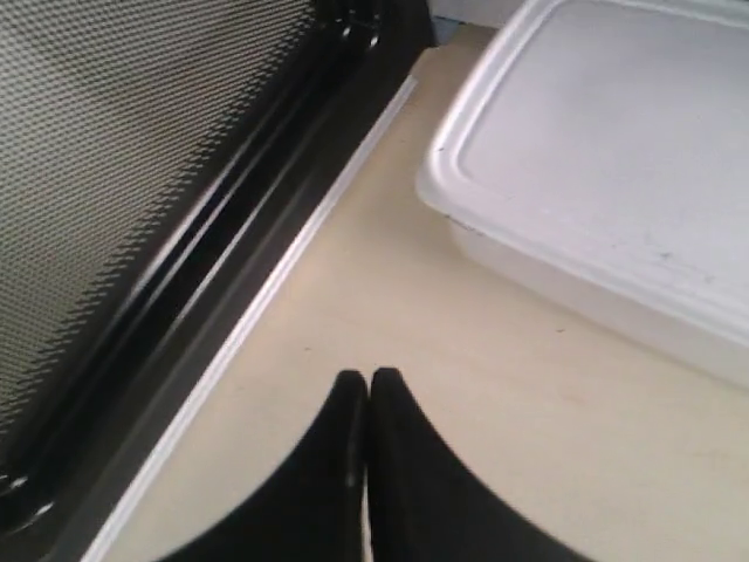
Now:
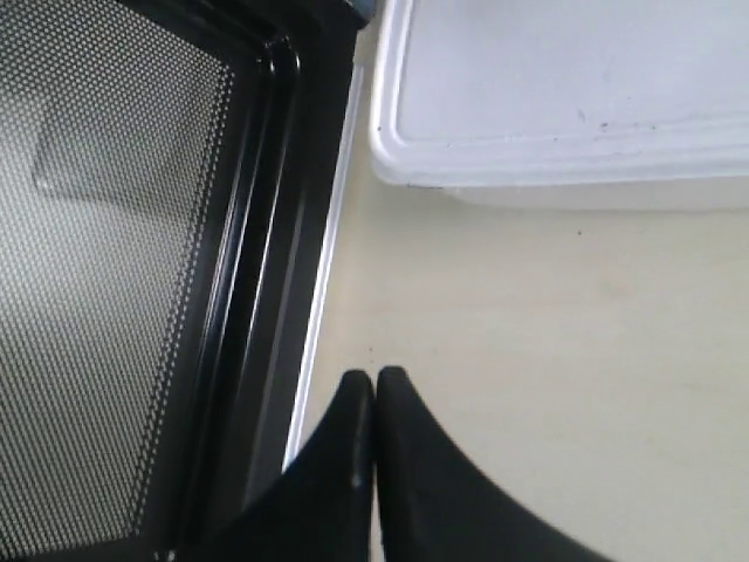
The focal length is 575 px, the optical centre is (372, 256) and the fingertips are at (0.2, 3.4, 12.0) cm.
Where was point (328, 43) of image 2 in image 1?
[403, 42]
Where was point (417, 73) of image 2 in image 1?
[497, 117]
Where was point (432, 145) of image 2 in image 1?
[490, 191]
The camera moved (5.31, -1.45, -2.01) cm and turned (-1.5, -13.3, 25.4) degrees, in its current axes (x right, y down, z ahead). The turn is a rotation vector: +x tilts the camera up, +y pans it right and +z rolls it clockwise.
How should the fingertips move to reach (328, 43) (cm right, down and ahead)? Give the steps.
In image 1: (403, 42)
Lens distortion: small
Corrected for the turn = (403, 42) rotated by (1.5, 13.3, -25.4) degrees = (434, -1)
Disparity in x = 434 − 328 = 106 px
Pixels from centre = 434 − 372 = 62 px
Depth = (focal length × move right − pixels from centre × move ahead) / disparity = (575 × 5.31 − 62 × (-2.01)) / 106 = (3053.25 − (-124.62)) / 106 = 3177.87 / 106 = 30.0 cm
Right of the camera = (x − centre x) × depth / focal length = (328 − 372) × 30.0 / 575 = -2.3 cm
Down from the camera = (y − centre y) × depth / focal length = (43 − 256) × 30.0 / 575 = -11.1 cm
Offset = (right, down, depth) − fingertips = (-2.3, -11.1, 30.0) − (0.2, 3.4, 12.0) = (-2.5, -14.5, 18.0) cm
If I closed now, would that point be between the fingertips? no
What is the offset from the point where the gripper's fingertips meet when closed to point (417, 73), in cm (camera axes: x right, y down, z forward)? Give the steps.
In image 1: (497, 117)
Lens distortion: small
Corrected for the turn = (497, 117) rotated by (1.5, 13.3, -25.4) degrees = (560, 18)
Disparity in x = 560 − 417 = 143 px
Pixels from centre = 560 − 372 = 188 px
Depth = (focal length × move right − pixels from centre × move ahead) / disparity = (575 × 5.31 − 188 × (-2.01)) / 143 = (3053.25 − (-377.88)) / 143 = 3431.13 / 143 = 24.0 cm
Right of the camera = (x − centre x) × depth / focal length = (417 − 372) × 24.0 / 575 = 1.9 cm
Down from the camera = (y − centre y) × depth / focal length = (73 − 256) × 24.0 / 575 = -7.6 cm
Offset = (right, down, depth) − fingertips = (1.9, -7.6, 24.0) − (0.2, 3.4, 12.0) = (1.7, -11.0, 12.0) cm
If I closed now, would that point be between the fingertips? no
